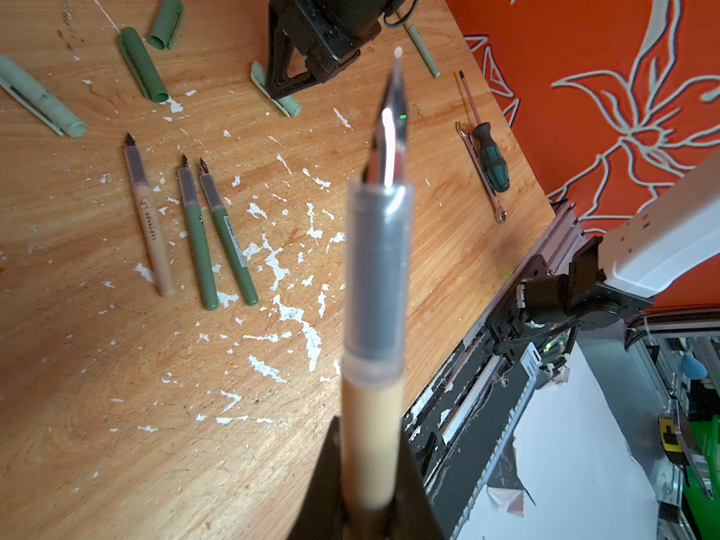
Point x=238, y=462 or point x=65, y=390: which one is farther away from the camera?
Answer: Point x=238, y=462
